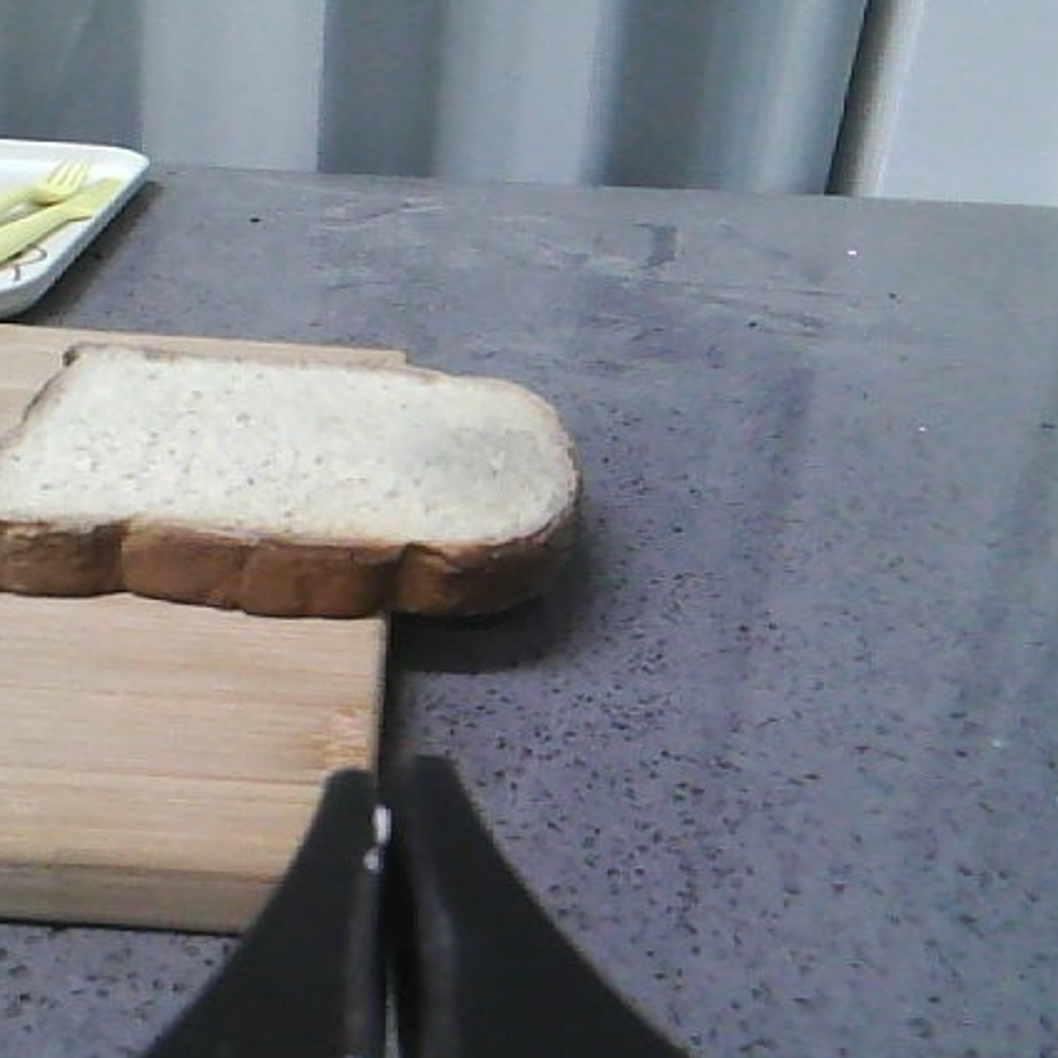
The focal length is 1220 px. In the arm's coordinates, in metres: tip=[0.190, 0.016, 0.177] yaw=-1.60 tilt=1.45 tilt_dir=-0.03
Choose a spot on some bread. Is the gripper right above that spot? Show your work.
Bread: pixel (262, 476)
Going straight down, the gripper lands: below the image
Offset right in the image ≈ -0.030 m
Offset up in the image ≈ 0.165 m
Image right, in the arm's axes = (cos(yaw), sin(yaw)) = (cos(-1.60), sin(-1.60)) = (-0.029, -1.000)
Image up, in the arm's axes = (-sin(yaw), cos(yaw)) = (1.000, -0.029)
Move = offset right × image right + offset up × image up = -0.030 × (-0.029, -1.000) + 0.165 × (1.000, -0.029) = (0.166, 0.025) m
New position = tip + move = (0.190, 0.016) + (0.166, 0.025) = (0.356, 0.041) m
Length of the move = √(0.166² + 0.025²) = 0.168 m
Lined up (within 0.02 m)? 0.168 ≥ 0.02, so no
